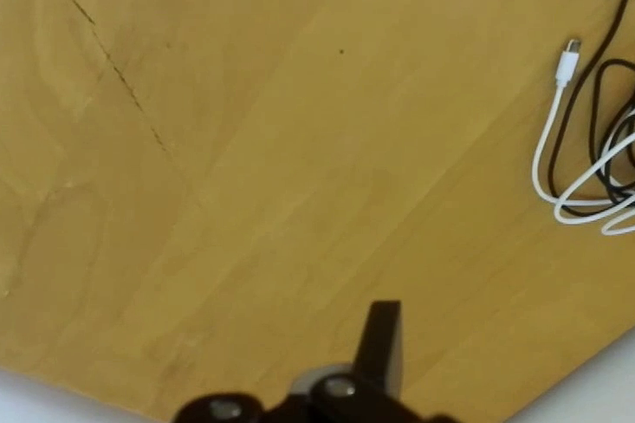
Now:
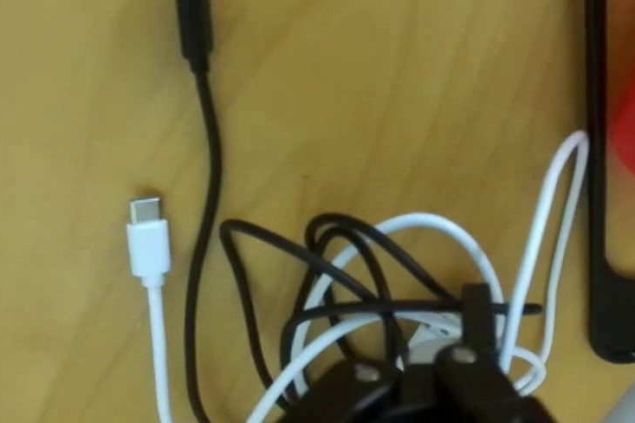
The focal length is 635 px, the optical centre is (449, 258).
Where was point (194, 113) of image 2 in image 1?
[615, 0]
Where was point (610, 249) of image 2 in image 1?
out of view
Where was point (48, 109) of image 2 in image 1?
out of view
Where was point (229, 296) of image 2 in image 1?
[586, 101]
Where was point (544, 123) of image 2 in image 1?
out of view
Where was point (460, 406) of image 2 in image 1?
on the gripper
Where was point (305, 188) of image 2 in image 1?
out of view
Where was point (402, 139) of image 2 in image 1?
out of view
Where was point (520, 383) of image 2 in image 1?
out of view
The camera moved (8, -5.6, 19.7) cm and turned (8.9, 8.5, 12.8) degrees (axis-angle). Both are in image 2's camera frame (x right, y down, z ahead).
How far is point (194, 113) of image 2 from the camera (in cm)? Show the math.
In image 1: (615, 0)
Lens distortion: small
Without the rotation = (615, 0) rotated by (-8.9, -8.5, -12.8) degrees = (466, 95)
Disparity in x = 466 - 194 = 272 px
Pixels from centre = 466 - 449 = 17 px
Depth = (focal length * move right - pixels from centre * move ahead) / disparity = (635 * 8 - 17 * 19.7) / 272 = (5080 - 334.9) / 272 = 4745.1 / 272 = 17.4 cm
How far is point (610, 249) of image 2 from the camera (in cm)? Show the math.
In image 1: out of view, so can't triangulate
Depth ~ 24.5 cm
